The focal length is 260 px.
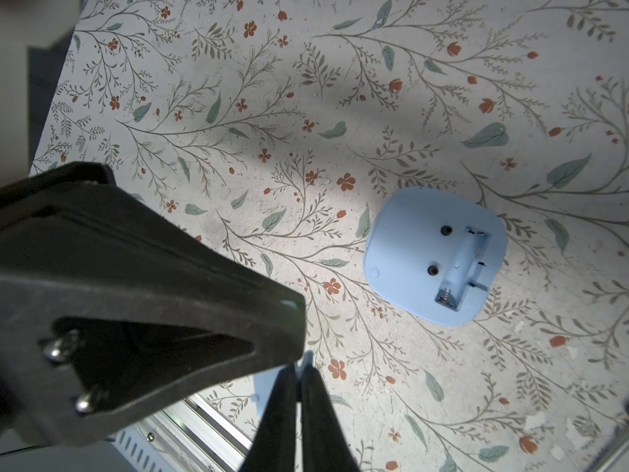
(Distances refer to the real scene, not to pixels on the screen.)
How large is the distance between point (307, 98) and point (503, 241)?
0.214 m

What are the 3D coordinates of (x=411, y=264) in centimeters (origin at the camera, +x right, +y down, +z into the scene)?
(7.5, 2.1, 21.1)

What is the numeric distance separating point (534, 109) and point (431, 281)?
0.159m

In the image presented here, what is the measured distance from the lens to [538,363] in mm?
223

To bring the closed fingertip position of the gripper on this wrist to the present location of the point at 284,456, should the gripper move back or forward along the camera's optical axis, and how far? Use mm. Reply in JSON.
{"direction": "back", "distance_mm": 32}

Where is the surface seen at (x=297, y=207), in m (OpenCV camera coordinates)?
(-0.019, -0.028, 0.277)

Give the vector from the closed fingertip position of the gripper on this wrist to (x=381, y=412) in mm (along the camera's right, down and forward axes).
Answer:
(66, 104, 157)

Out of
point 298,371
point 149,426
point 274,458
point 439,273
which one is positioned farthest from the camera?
point 149,426

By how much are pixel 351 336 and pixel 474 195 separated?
16.3cm

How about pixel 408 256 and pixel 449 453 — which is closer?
pixel 408 256

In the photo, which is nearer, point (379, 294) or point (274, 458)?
point (274, 458)

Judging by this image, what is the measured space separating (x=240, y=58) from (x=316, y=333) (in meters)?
0.297

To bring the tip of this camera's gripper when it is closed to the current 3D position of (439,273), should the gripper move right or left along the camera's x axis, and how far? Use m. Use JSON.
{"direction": "right", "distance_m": 0.099}

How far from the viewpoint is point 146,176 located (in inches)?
13.09

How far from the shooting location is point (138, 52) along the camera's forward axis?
0.339 m

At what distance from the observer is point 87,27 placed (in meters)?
0.366

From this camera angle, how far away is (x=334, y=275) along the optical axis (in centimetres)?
26.6

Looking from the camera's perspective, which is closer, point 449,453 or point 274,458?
point 274,458

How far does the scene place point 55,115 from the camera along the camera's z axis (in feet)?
1.255

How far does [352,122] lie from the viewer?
263 millimetres

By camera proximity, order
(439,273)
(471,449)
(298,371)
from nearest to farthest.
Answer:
(298,371) → (439,273) → (471,449)

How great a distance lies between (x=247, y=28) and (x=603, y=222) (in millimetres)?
375

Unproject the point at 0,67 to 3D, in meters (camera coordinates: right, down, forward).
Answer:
(-0.063, -0.032, 0.049)

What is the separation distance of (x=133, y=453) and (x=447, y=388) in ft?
1.241

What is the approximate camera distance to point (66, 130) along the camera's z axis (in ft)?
1.229

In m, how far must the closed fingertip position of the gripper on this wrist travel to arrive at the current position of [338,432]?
0.022

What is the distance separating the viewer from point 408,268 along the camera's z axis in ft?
0.695
